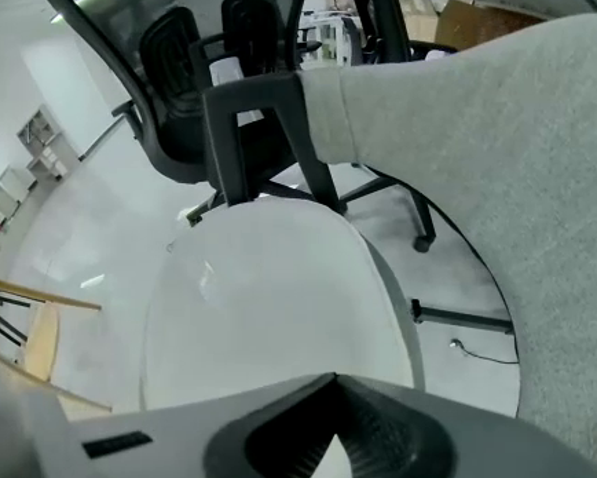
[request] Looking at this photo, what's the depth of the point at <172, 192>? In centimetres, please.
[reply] Approximately 134.3 cm.
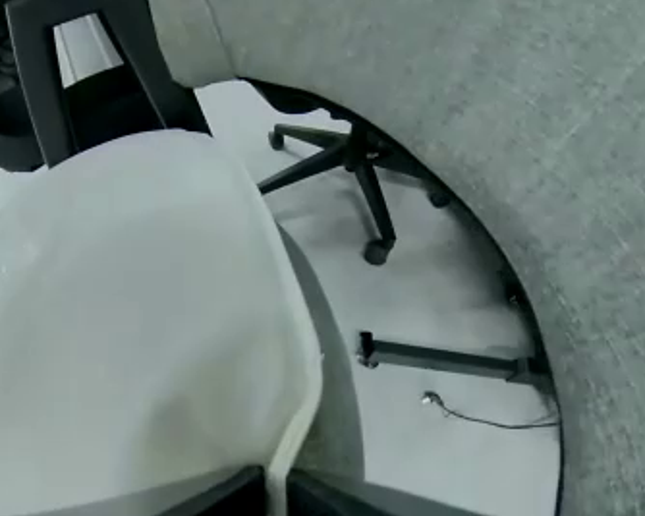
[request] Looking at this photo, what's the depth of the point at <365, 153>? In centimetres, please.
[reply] Approximately 88.9 cm.
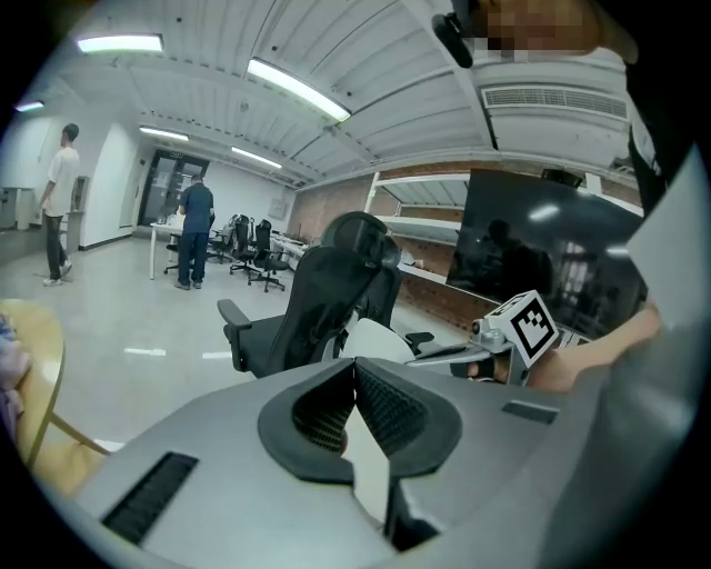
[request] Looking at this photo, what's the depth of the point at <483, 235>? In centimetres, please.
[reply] Approximately 74.5 cm.
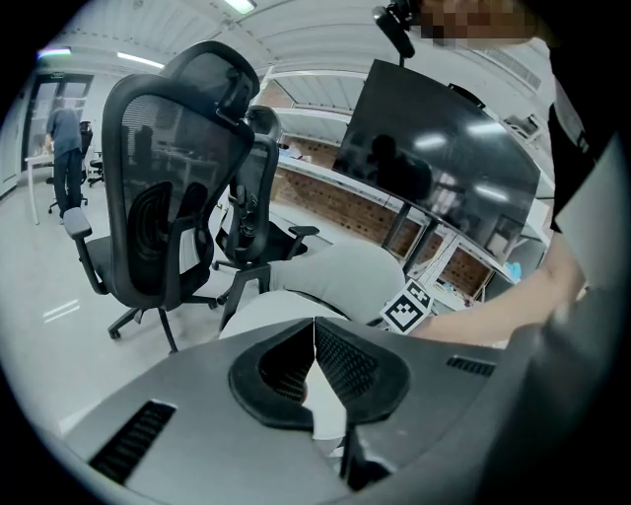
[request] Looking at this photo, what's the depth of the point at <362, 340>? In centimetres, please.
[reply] Approximately 7.1 cm.
